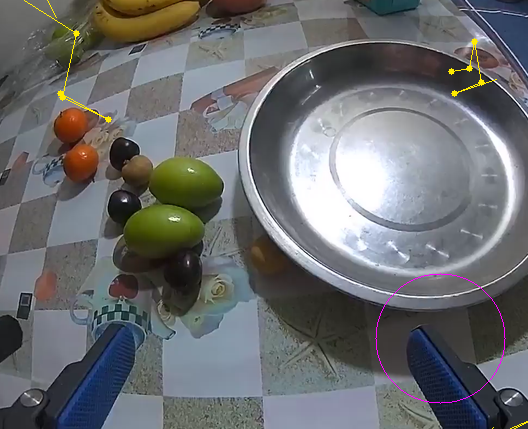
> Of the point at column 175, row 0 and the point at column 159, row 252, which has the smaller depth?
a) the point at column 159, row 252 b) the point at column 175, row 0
a
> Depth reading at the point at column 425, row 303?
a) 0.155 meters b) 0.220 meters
a
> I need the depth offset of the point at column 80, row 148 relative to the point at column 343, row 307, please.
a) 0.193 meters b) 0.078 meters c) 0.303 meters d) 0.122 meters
b
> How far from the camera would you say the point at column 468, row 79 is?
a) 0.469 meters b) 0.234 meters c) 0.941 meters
b
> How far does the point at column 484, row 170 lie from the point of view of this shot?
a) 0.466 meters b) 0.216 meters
b
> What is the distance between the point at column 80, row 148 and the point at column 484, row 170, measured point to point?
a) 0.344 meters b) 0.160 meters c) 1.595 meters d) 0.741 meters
a
